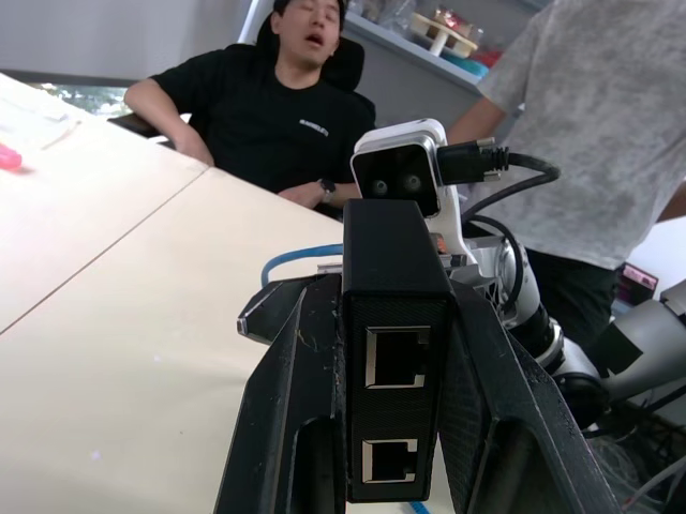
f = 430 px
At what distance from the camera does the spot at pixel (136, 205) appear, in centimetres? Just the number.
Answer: 51.1
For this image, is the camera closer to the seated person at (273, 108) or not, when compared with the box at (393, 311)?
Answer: No.
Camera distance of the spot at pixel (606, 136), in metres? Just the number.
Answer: 0.830
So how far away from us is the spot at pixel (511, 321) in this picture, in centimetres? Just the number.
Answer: 31.2
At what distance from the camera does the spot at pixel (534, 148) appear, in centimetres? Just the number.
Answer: 88.9
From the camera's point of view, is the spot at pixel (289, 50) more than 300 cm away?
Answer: No.
